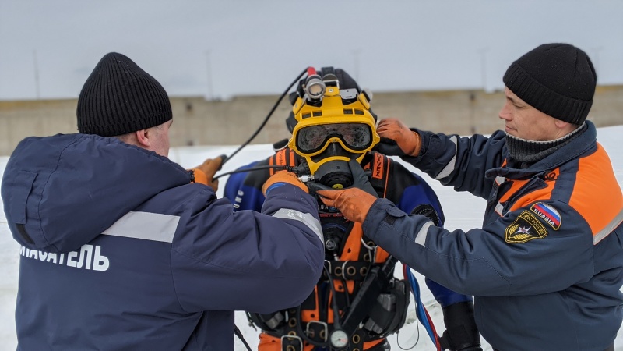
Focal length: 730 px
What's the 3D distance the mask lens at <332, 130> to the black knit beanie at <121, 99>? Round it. Around 0.6m, point to point.
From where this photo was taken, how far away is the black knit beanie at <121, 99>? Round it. Close to 1.5m.
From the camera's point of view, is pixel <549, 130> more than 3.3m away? No.
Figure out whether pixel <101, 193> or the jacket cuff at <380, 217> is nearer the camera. Pixel <101, 193>, it seems.
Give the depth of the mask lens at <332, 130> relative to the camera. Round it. The depth is 2.0m.
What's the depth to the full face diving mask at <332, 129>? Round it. Roughly 2.0m from the viewpoint.
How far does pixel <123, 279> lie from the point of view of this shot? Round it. About 1.4m.
